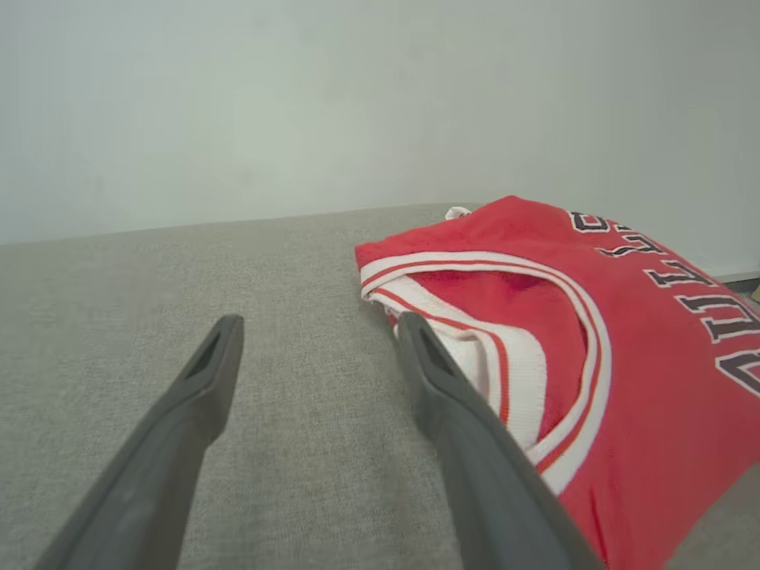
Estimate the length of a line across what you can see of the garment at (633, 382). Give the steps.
Physical size ~ 17.5 cm
Opposite edges: (476, 210), (728, 486)
Apparent size = sqrt((728 - 476)**2 + (486 - 210)**2) = 374 px
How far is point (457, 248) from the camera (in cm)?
21.7
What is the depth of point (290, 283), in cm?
27.3
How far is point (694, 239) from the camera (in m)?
0.724
